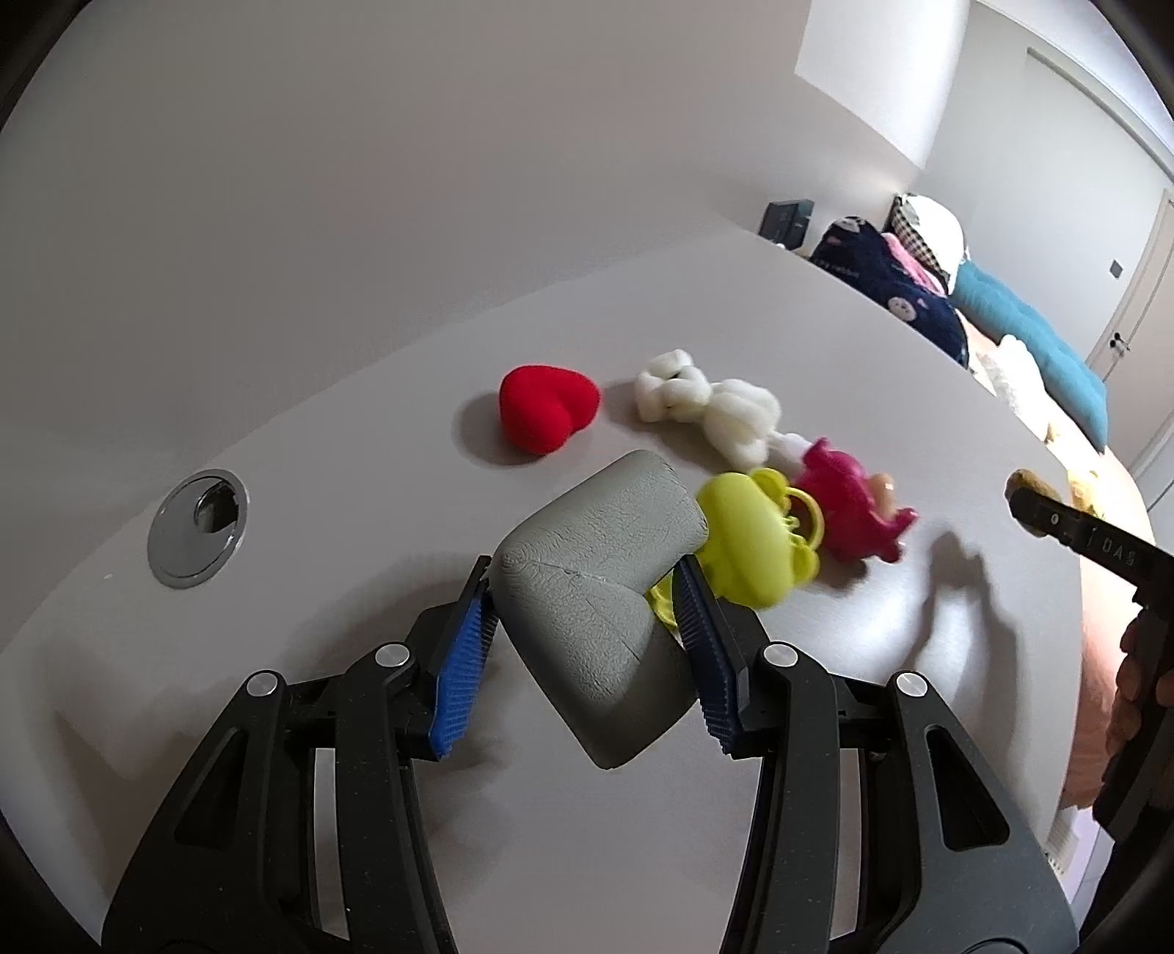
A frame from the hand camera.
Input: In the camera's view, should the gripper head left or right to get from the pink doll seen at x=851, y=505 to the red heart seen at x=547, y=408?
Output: left
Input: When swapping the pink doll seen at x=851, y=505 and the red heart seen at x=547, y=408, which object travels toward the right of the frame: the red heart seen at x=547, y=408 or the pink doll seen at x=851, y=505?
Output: the red heart
